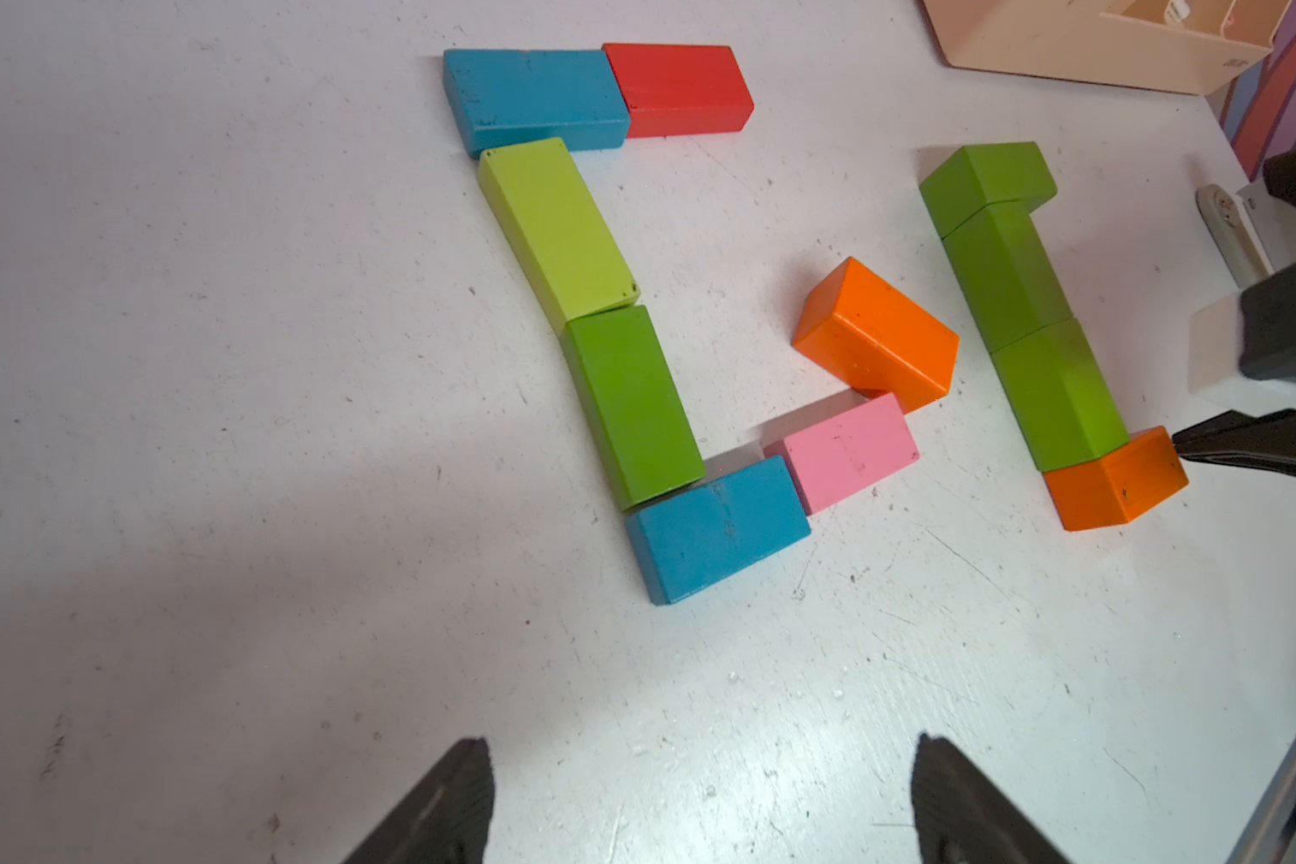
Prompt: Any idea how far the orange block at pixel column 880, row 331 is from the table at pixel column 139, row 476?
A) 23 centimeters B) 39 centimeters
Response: A)

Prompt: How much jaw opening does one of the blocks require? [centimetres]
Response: 3 centimeters

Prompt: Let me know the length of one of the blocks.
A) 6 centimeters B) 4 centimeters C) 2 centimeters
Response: A)

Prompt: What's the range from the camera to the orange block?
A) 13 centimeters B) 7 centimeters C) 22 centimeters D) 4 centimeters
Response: C)

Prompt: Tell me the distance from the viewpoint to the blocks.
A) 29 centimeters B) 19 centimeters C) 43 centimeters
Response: B)

